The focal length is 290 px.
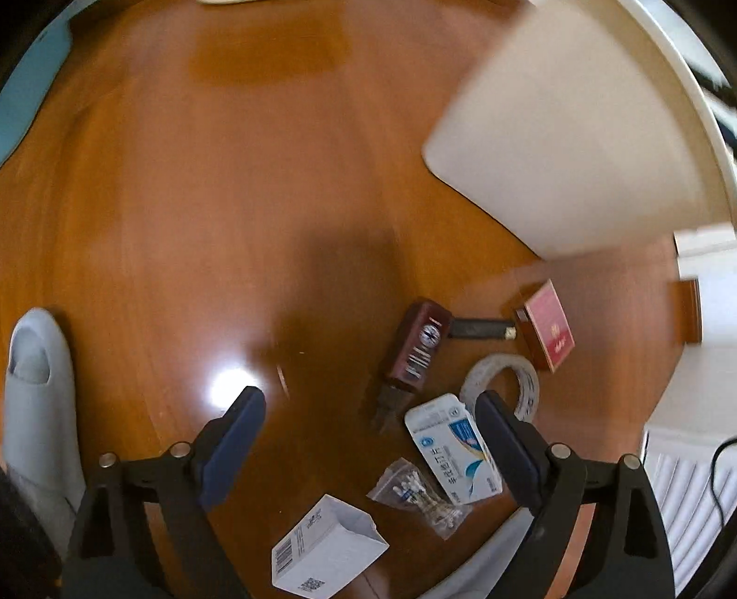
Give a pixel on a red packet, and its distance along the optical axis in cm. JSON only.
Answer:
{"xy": [547, 331], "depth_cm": 23.6}

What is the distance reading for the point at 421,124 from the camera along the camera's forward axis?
0.24 metres

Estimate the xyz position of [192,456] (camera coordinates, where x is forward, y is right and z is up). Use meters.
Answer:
(0.064, -0.053, -0.046)

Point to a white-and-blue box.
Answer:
(454, 448)

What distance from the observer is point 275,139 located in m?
0.20

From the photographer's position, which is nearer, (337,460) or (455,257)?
(337,460)

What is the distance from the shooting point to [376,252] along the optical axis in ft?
0.70

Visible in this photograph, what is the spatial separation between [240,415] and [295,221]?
148 millimetres

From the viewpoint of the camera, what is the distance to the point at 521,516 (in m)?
0.22

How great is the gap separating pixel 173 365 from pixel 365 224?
0.18 metres

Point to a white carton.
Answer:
(326, 553)

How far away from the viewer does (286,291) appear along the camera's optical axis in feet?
0.64

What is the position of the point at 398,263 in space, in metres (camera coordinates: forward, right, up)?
(0.218, 0.023, 0.028)

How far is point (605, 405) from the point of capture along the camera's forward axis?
28.8 cm

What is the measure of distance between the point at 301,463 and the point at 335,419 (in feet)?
0.14

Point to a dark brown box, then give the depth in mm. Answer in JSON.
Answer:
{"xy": [416, 352], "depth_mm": 194}

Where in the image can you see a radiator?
[685, 492]

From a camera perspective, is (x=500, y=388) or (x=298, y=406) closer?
(x=298, y=406)

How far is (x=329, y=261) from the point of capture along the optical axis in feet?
0.67

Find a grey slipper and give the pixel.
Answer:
(37, 399)

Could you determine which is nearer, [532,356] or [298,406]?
[298,406]

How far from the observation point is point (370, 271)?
21.1cm

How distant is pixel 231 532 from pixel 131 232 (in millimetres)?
258
